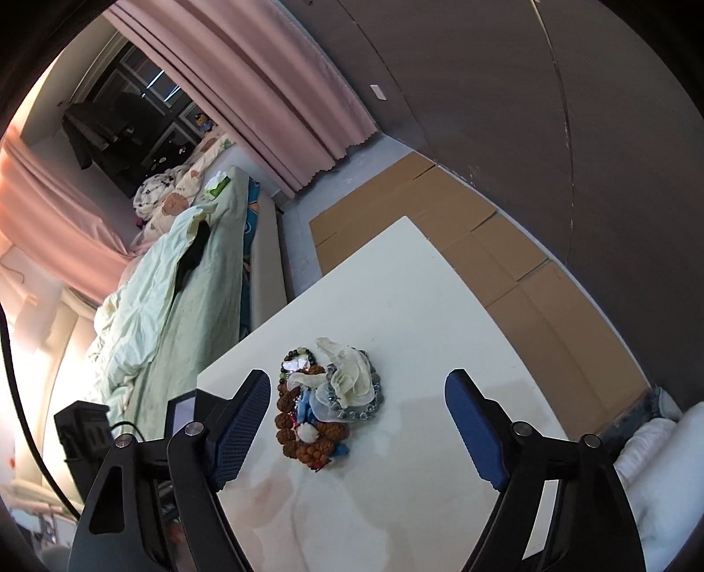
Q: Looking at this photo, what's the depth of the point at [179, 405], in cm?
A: 34.2 cm
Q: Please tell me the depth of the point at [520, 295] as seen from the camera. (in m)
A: 0.622 m
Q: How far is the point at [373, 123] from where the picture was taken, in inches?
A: 55.3 in
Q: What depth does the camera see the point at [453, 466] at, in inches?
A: 6.6 in
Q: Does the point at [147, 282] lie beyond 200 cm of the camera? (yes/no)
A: no
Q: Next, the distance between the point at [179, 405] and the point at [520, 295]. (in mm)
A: 789 mm
